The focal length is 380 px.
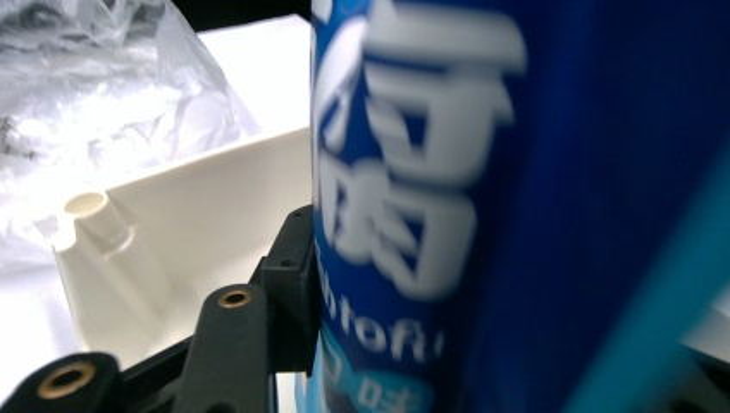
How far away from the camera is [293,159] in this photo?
22.2 centimetres

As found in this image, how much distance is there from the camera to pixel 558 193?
0.159 feet

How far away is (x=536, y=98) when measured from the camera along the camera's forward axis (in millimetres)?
46

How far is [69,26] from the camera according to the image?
0.358m

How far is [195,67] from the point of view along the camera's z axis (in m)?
0.268

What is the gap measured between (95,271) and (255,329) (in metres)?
0.136

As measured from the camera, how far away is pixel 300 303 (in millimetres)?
76

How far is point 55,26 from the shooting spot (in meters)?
0.352

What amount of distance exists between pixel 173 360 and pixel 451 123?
6.2cm

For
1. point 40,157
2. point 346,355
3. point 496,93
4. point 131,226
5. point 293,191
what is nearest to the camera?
point 496,93

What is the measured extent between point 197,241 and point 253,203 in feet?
0.126

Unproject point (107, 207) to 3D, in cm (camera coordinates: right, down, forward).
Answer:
(-11.5, 0.1, 16.6)

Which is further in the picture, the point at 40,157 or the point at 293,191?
the point at 40,157

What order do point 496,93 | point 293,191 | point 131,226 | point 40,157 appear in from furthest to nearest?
point 40,157
point 293,191
point 131,226
point 496,93

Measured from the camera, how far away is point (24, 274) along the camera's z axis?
22.8 centimetres

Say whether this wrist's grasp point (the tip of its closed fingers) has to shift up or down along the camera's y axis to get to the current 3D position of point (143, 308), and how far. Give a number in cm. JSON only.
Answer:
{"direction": "down", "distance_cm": 4.7}

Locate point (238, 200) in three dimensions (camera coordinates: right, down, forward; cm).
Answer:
(-7.2, -0.3, 21.5)

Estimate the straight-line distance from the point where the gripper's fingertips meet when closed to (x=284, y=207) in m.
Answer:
0.140

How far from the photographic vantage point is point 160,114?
23.5 centimetres

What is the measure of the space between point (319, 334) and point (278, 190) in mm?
158

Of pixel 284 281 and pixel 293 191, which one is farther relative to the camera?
pixel 293 191

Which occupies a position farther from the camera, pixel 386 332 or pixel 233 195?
pixel 233 195

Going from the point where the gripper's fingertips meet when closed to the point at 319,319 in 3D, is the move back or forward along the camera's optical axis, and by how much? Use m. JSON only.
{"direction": "back", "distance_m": 0.031}

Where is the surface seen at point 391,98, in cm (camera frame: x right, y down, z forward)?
(0.4, -1.4, 5.0)

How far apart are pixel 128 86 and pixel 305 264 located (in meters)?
0.411

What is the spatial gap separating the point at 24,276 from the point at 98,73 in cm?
26.1

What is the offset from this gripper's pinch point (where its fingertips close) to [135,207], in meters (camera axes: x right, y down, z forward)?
(-0.120, -0.006, 0.069)
